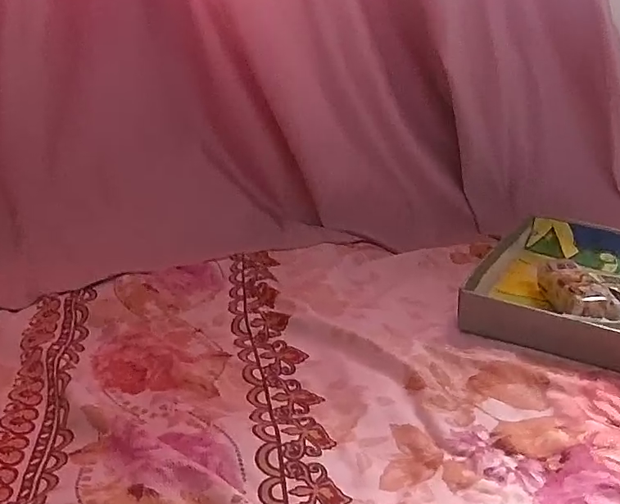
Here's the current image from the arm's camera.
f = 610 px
Report the depth value at the spot at (613, 164). [inches] Return JSON. Answer: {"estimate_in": 29.6}
distance the pink curtain at (201, 55) and the bed at (266, 415)
[inches] Return JSON. Answer: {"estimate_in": 18.6}
Between the pink curtain at (201, 55) and the bed at (266, 415), what's closest to the camera? Return JSON. Answer: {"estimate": "bed"}
Tell me the distance from the viewpoint to the spot at (367, 317). [inches] Return JSON. Answer: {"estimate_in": 20.2}
Depth estimate for the spot at (258, 15), please. [inches] Return JSON. Answer: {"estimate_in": 25.5}
Measure the straight-line distance from the spot at (613, 164) to the spot at (138, 255). [inches] Return JSON. Answer: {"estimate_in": 24.1}
What depth does the camera see the spot at (115, 437) at, in inches? Return JSON. Answer: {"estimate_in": 12.9}
